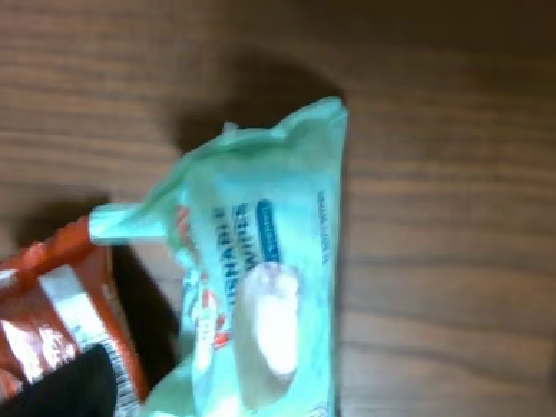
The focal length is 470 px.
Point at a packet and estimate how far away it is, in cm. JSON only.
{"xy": [33, 310], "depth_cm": 14.0}
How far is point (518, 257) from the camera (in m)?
0.172
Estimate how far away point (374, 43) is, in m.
0.156
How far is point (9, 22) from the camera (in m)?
0.149
